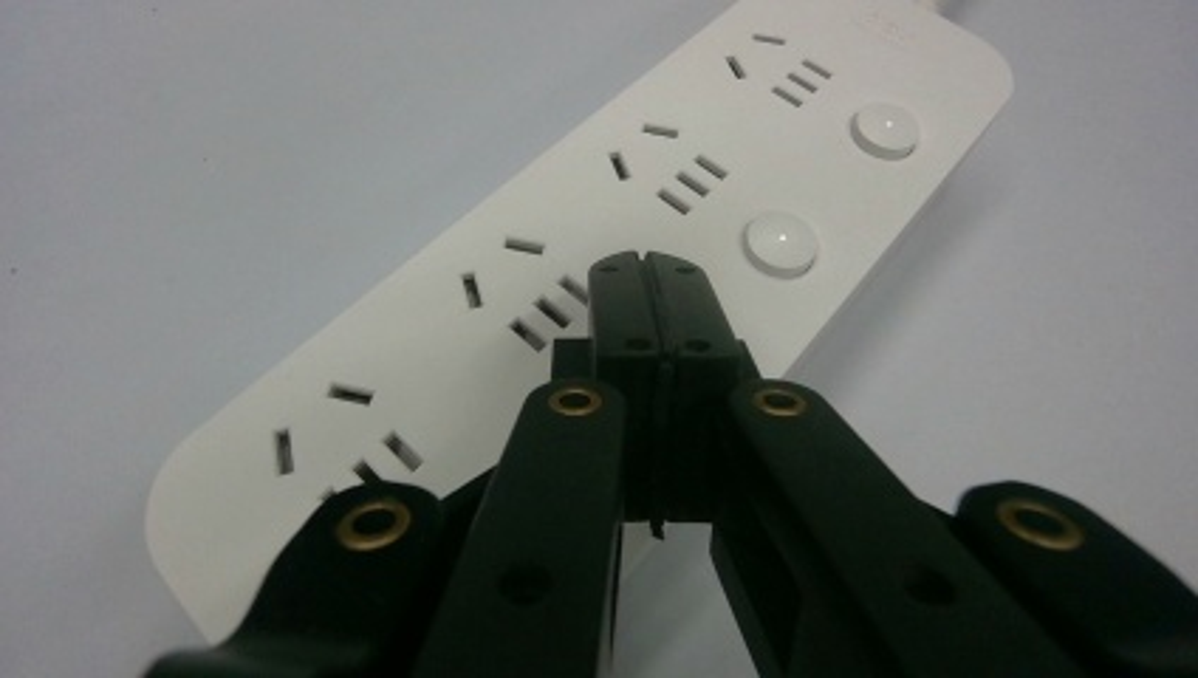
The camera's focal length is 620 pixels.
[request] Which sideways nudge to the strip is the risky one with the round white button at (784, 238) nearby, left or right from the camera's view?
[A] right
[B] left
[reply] A
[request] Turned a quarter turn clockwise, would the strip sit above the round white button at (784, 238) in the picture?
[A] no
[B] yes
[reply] B
